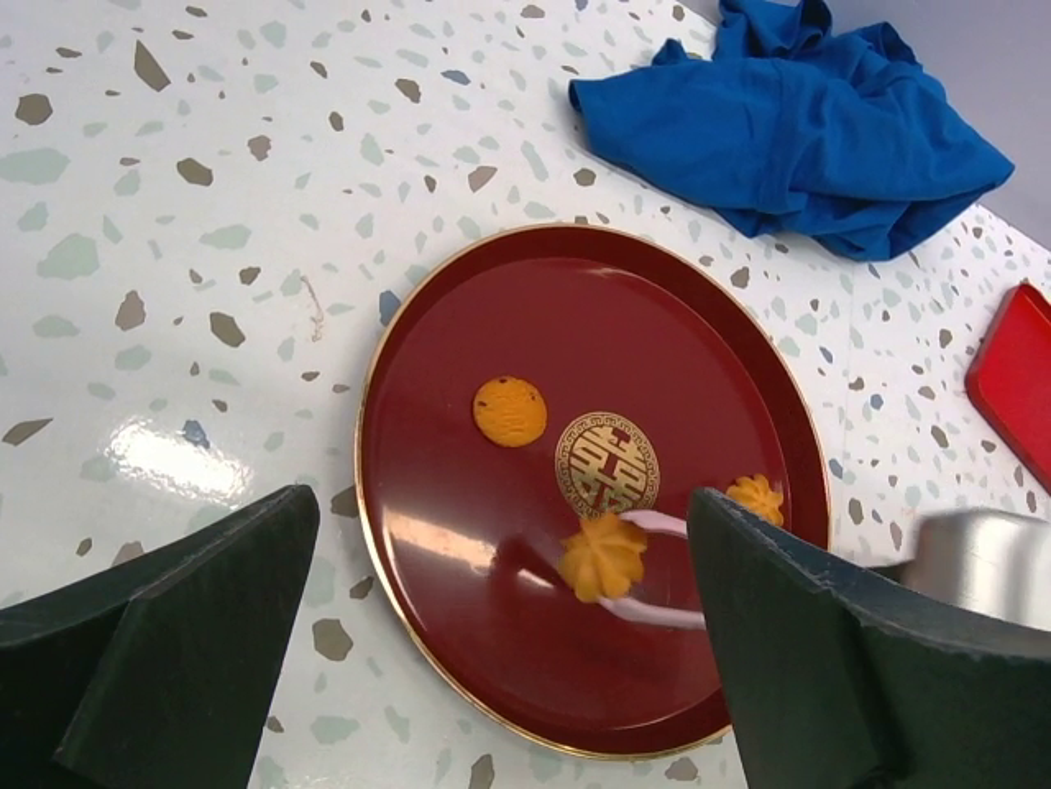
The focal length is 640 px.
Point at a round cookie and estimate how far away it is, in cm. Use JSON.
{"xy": [509, 403], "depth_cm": 35.9}
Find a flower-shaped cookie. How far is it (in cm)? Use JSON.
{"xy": [600, 566], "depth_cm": 27.5}
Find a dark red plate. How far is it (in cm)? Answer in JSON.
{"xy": [669, 393], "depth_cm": 41.8}
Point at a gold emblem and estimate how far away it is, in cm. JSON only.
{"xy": [608, 469], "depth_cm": 38.1}
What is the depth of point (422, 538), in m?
0.326
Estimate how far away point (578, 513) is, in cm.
36.5
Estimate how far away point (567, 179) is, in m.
0.444
